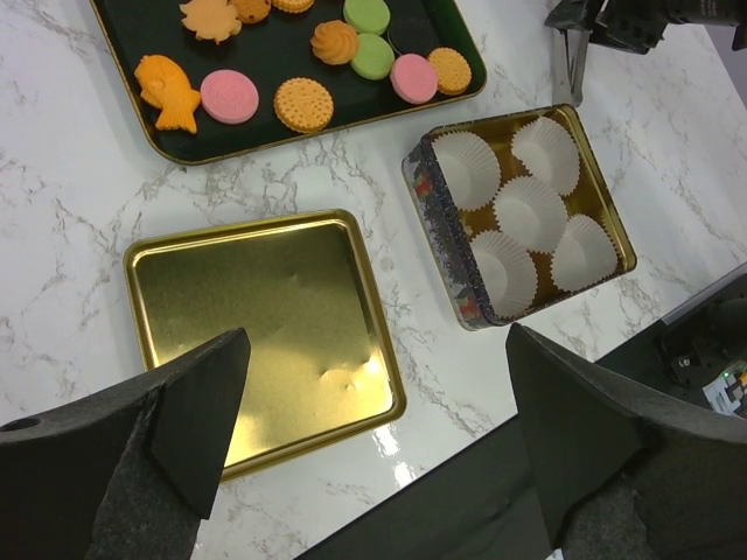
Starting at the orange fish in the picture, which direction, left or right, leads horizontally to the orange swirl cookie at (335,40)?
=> Right
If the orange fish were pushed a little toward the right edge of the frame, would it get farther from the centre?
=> No
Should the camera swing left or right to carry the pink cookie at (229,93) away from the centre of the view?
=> Right
